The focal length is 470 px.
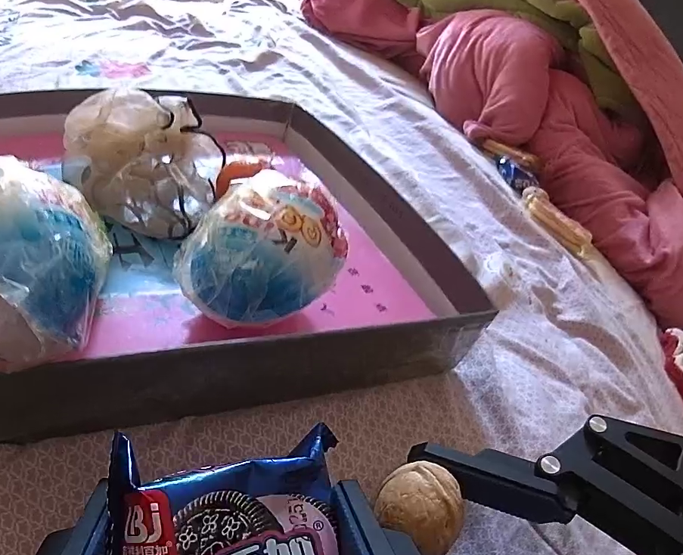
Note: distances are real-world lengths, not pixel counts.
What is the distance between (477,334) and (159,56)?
16.62 inches

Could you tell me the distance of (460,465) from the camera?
5.50 inches

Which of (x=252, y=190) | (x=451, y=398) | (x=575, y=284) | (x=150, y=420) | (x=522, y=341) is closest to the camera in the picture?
(x=150, y=420)

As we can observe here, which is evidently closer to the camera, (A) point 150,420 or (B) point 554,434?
(A) point 150,420

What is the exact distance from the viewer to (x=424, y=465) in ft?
0.441

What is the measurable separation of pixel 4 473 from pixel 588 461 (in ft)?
0.608

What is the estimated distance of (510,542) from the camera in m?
0.162

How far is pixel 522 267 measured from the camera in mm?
364

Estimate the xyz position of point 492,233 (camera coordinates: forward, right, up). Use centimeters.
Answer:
(39.3, 13.2, 4.2)

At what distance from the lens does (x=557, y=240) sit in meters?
0.477

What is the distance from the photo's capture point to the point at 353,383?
0.592 ft

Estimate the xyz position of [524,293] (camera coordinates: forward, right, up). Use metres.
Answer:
(0.334, 0.139, -0.006)

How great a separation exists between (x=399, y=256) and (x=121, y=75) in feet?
0.984

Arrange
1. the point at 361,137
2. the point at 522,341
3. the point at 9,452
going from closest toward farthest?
the point at 9,452 → the point at 522,341 → the point at 361,137

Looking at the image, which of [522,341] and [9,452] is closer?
[9,452]

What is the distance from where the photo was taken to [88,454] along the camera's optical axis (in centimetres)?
11.6

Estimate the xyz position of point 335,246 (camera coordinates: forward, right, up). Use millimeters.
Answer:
(171, -2, 11)

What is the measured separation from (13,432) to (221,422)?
6.9 centimetres

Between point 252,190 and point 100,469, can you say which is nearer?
point 100,469

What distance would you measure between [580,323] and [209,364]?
31.0cm

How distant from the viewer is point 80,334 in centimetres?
9.2

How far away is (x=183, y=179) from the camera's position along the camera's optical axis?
20.7 centimetres

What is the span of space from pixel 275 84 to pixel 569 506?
465 mm
